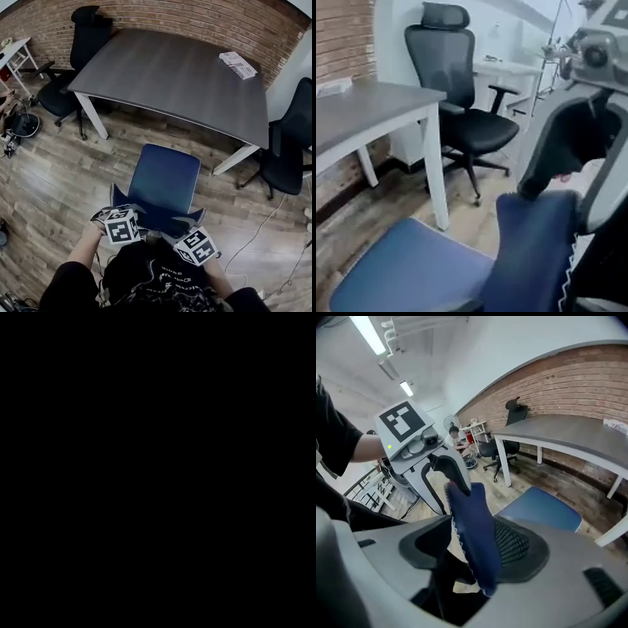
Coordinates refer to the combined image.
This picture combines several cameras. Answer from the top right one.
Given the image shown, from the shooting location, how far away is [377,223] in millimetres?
1099

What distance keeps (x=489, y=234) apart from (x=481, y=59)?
68.12 inches

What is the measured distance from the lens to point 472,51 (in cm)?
132.6

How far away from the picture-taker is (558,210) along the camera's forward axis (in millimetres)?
102

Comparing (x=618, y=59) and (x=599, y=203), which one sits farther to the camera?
(x=618, y=59)

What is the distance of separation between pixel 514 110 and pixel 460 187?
1791 millimetres

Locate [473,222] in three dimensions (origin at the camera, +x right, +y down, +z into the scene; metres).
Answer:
(-0.004, 0.394, 1.079)

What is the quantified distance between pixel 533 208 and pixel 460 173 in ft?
4.544

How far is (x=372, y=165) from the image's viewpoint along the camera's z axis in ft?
4.583

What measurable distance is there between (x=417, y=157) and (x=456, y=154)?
30.6 cm

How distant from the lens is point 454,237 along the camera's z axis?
990 mm

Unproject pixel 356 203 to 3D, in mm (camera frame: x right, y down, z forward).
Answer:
(-820, 283, 1246)

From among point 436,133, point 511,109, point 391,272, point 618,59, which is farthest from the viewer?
point 511,109

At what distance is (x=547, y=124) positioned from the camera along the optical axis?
135 mm

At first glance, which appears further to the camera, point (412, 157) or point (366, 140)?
point (412, 157)

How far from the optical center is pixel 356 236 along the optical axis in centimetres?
101.7

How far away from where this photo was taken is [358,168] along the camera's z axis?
4.252 ft

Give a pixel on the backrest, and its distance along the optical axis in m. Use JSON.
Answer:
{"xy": [446, 49], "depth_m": 1.181}
